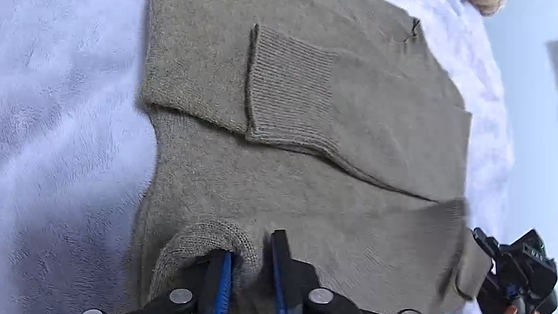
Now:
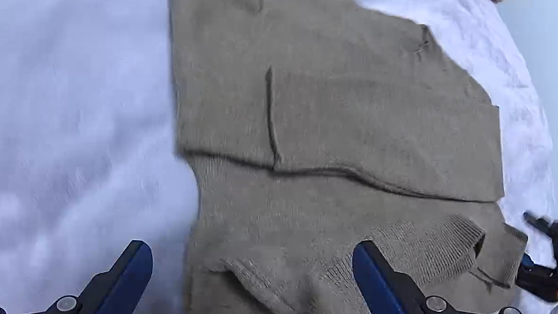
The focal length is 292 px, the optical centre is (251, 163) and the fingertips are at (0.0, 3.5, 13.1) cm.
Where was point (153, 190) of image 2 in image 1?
[106, 145]
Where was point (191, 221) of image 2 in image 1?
[145, 185]
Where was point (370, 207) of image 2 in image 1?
[338, 193]
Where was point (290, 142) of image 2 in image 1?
[267, 109]
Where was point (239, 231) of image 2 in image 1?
[199, 202]
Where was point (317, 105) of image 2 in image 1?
[300, 74]
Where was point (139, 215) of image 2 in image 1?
[87, 173]
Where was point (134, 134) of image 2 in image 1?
[92, 78]
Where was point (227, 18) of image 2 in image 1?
out of view
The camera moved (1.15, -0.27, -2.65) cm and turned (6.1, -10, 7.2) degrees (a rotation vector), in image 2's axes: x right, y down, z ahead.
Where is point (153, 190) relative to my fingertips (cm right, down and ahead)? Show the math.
Match in image 1: (106, 145)
Lens distortion: too large to triangulate
Estimated depth ≈ 18.4 cm
Right of the camera ≈ -6.4 cm
Down from the camera ≈ 1.8 cm
Offset = (right, down, depth) - fingertips = (-6.4, 1.8, 18.4) - (0.0, 3.5, 13.1) = (-6.4, -1.7, 5.3) cm
Between the fingers? no
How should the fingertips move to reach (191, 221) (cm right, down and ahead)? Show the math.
Match in image 1: (145, 185)
Lens distortion: too large to triangulate
Estimated depth ≈ 18.7 cm
Right of the camera = (x - centre x) · depth / focal length = (191 - 251) · 18.7 / 292 = -3.8 cm
Down from the camera = (y - centre y) · depth / focal length = (221 - 163) · 18.7 / 292 = 3.7 cm
Offset = (right, down, depth) - fingertips = (-3.8, 3.7, 18.7) - (0.0, 3.5, 13.1) = (-3.8, 0.2, 5.6) cm
Between the fingers? no
